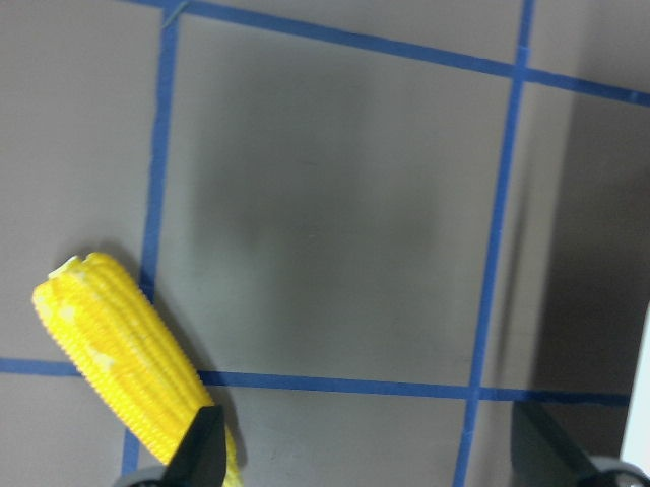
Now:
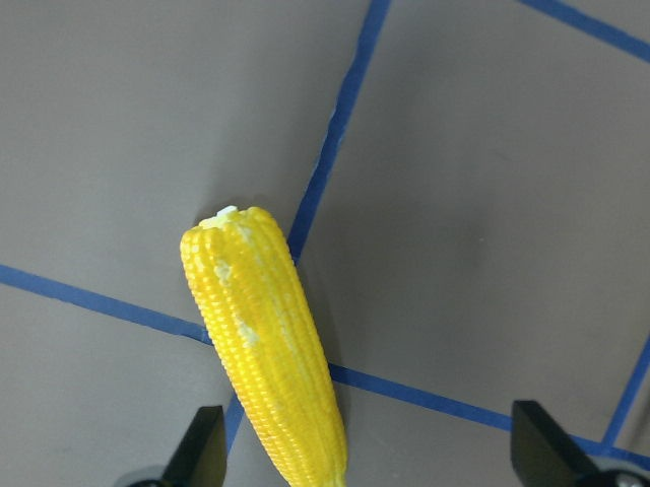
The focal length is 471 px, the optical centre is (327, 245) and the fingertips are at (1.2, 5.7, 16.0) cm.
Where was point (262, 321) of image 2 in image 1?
[113, 346]
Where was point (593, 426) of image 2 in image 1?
[457, 373]
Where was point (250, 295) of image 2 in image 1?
[96, 327]
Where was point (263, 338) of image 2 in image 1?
[118, 360]
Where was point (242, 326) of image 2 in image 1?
[96, 354]
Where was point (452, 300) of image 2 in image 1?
[299, 292]
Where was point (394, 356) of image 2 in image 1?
[261, 352]
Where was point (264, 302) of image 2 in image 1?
[111, 331]
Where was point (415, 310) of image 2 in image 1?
[269, 308]
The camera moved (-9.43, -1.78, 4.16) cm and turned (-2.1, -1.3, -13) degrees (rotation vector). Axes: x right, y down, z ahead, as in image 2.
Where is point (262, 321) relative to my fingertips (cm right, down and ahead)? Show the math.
Same point in image 1: (113, 346)
Lens distortion: small
Corrected for the turn = (113, 346) rotated by (2.1, 1.3, 13) degrees = (112, 279)
Disparity in x = 112 - 262 = -150 px
Pixels from centre = 112 - 327 = -215 px
Depth = (focal length * move right - pixels from centre * move ahead) / disparity = (471 * (-9.43) - (-215) * 4.16) / (-150) = (-4441.53 - (-894.4)) / (-150) = -3547.13 / (-150) = 23.6 cm
Right of the camera = (x - centre x) * depth / focal length = (262 - 327) * 23.6 / 471 = -3.3 cm
Down from the camera = (y - centre y) * depth / focal length = (321 - 245) * 23.6 / 471 = 3.8 cm
From the fingertips = (right, down, depth) - fingertips = (-3.3, 3.8, 23.6) - (1.2, 5.7, 16.0) = (-4.5, -1.9, 7.6) cm
If I closed now, would that point be between the fingertips? no
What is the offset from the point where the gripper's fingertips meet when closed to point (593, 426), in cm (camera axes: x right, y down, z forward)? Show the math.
Same point in image 1: (457, 373)
Lens distortion: small
Corrected for the turn = (457, 373) rotated by (2.1, 1.3, 13) degrees = (437, 382)
Disparity in x = 437 - 593 = -156 px
Pixels from centre = 437 - 327 = 110 px
Depth = (focal length * move right - pixels from centre * move ahead) / disparity = (471 * (-9.43) - 110 * 4.16) / (-156) = (-4441.53 - 457.6) / (-156) = -4899.13 / (-156) = 31.4 cm
Right of the camera = (x - centre x) * depth / focal length = (593 - 327) * 31.4 / 471 = 17.7 cm
Down from the camera = (y - centre y) * depth / focal length = (426 - 245) * 31.4 / 471 = 12.1 cm
From the fingertips = (right, down, depth) - fingertips = (17.7, 12.1, 31.4) - (1.2, 5.7, 16.0) = (16.5, 6.4, 15.4) cm
If I closed now, would that point be between the fingertips? no
